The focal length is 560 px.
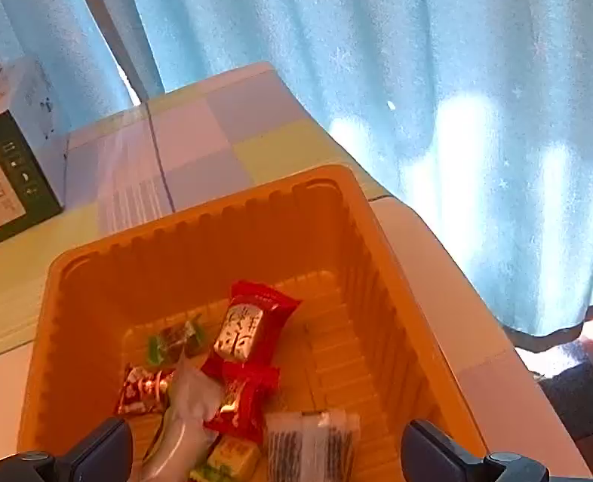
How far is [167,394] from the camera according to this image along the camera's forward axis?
0.300 metres

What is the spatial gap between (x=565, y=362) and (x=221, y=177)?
3.102 feet

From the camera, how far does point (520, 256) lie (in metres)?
1.003

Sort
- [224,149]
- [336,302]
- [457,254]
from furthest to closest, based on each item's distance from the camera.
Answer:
[457,254]
[224,149]
[336,302]

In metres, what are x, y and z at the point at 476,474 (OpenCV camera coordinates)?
(0.034, 0.042, 0.094)

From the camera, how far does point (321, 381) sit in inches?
12.96

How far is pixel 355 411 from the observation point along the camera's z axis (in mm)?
307

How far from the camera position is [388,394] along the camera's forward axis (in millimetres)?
293

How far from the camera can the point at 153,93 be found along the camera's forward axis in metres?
0.785

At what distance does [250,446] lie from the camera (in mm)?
286

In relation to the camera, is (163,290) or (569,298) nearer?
(163,290)

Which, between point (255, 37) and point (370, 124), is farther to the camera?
point (370, 124)

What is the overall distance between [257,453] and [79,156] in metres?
0.497

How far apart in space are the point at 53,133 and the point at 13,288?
245mm

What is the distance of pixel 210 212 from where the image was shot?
37.6cm

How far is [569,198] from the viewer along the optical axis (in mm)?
902

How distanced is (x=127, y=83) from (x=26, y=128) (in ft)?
0.909

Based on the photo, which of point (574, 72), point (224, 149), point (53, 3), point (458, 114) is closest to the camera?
point (224, 149)

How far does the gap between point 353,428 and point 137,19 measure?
0.657 meters

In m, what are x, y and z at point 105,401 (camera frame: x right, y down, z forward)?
(-0.121, 0.100, 0.334)

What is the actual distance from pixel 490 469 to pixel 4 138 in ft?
1.762

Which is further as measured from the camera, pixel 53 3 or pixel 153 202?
pixel 53 3

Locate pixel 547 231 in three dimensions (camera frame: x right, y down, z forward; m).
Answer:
(0.451, -0.025, 0.953)
